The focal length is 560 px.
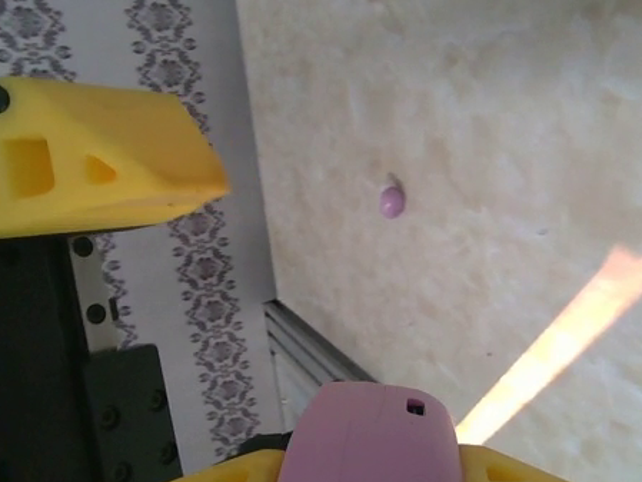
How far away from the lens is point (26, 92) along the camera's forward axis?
0.10 metres

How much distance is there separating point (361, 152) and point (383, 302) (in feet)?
0.39

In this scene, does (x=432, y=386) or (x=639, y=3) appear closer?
(x=639, y=3)

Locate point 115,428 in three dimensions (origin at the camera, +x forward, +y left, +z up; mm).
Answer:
(152, 55, -50)

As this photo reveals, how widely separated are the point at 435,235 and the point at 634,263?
0.478 ft

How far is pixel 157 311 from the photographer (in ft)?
2.36

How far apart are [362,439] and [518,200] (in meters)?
0.23

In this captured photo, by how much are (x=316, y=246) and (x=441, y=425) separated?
1.555 ft

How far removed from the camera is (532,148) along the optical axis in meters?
0.27

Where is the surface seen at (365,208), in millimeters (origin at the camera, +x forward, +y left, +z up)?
(444, -35, 26)

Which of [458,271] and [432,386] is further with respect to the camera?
[432,386]

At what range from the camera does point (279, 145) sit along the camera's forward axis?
586 mm

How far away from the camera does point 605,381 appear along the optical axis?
0.26 metres

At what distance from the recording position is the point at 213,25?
0.68 meters

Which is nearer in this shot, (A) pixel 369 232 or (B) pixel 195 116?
(A) pixel 369 232

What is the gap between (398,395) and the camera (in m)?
0.09

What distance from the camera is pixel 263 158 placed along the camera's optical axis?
643 millimetres

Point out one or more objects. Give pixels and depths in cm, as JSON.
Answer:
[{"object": "wireless bluetooth earbuds", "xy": [393, 199], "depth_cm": 38.5}]
